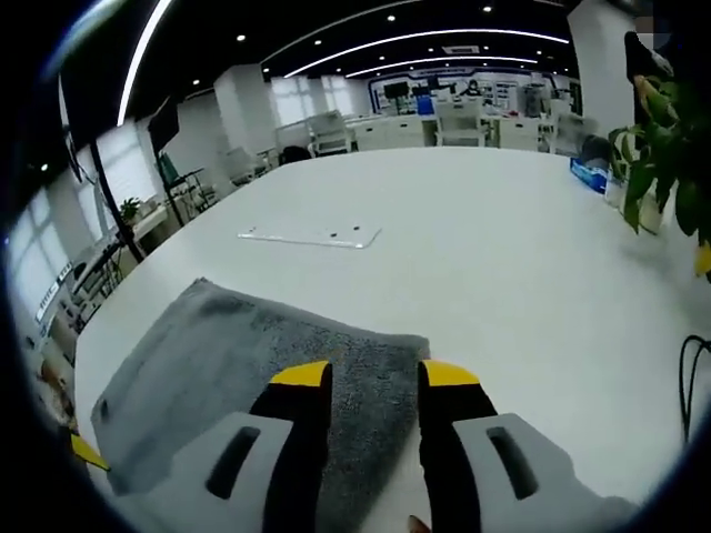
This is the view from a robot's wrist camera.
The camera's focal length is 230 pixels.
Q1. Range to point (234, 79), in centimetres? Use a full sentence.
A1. The distance between the lens and point (234, 79) is 282.1 centimetres.

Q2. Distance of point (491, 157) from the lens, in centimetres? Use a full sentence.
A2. From the viewpoint of this photo, point (491, 157) is 54.9 centimetres away.

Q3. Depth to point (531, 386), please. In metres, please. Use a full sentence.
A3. The distance from the camera to point (531, 386) is 0.115 metres.

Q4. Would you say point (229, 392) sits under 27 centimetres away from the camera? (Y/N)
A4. Y

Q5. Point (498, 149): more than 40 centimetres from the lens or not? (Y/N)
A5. Y

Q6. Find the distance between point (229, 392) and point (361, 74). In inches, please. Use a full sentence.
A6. Between point (229, 392) and point (361, 74), the distance is 292.3 inches.

